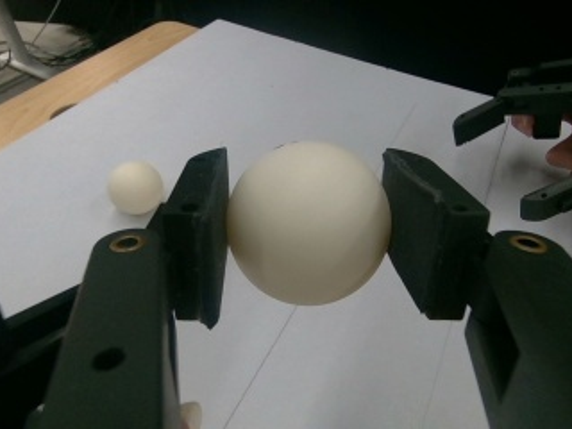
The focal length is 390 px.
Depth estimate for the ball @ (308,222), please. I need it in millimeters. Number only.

94

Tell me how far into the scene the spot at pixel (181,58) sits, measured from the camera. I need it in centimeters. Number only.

46.5

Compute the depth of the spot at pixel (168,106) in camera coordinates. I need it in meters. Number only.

0.396

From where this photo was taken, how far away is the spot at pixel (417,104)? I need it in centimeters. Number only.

42.3

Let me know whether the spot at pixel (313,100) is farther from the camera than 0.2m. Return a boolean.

True

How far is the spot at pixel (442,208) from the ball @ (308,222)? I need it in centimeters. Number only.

3.0

